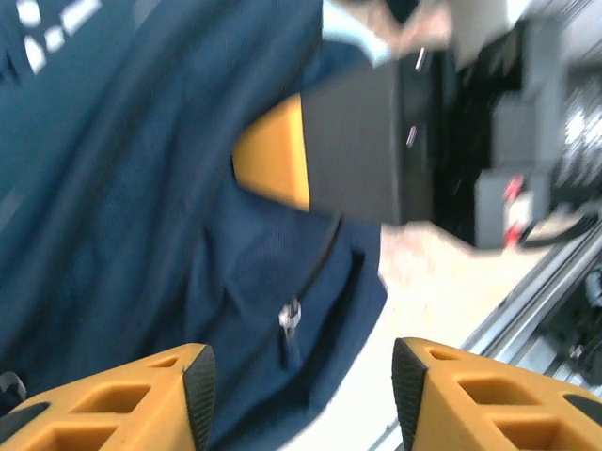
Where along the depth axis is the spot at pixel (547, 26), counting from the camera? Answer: About 9.2 cm.
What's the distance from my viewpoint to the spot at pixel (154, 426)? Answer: About 6.0 cm.
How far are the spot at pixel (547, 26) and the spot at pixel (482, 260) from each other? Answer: About 31.8 cm.
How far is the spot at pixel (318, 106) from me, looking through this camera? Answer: About 12.2 cm.
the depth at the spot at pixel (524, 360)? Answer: About 34.2 cm.
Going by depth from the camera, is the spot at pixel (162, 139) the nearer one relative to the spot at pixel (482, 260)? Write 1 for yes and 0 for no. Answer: 1
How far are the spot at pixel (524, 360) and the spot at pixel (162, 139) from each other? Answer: About 36.7 cm.
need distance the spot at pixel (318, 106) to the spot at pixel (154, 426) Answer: About 10.0 cm.
